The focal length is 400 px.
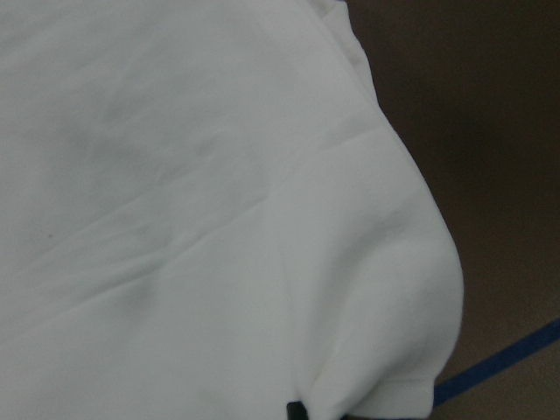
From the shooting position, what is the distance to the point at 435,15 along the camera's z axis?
21.6 cm

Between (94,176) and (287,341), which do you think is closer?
(287,341)

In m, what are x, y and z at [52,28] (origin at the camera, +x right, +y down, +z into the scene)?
(-0.131, -0.103, 0.231)

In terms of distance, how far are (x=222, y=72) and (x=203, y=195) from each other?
2.72 inches

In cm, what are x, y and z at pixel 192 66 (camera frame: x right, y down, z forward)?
(-5.0, -8.0, 22.6)

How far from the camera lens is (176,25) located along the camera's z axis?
226mm

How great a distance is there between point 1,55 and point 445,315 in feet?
0.905

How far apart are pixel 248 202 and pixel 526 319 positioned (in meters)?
0.162

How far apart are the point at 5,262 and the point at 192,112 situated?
138 mm

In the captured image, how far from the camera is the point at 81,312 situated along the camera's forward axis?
23.1cm

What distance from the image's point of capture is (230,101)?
223 mm

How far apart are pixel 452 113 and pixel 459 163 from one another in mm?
27

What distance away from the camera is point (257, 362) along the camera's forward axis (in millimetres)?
199

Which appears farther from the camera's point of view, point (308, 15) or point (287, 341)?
point (308, 15)

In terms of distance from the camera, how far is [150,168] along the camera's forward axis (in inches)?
9.01

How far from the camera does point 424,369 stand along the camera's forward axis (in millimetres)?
173

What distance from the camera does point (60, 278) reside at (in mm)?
230

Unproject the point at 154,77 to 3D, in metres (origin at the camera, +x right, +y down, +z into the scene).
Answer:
(-0.071, -0.074, 0.228)

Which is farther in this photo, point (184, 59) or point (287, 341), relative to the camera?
point (184, 59)

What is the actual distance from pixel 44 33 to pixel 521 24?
26.4cm

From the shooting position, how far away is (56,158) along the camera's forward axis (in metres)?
0.234
